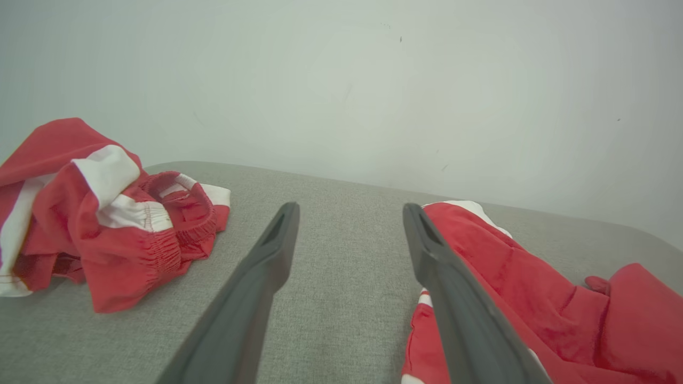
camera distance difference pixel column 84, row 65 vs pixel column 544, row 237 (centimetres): 10.8
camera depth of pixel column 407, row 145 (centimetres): 59.9
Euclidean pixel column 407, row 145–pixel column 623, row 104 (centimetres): 51.5
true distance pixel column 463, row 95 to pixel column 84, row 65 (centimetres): 79.9
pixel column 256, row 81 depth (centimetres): 52.7
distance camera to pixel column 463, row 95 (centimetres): 55.0
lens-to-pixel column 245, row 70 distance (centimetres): 51.6
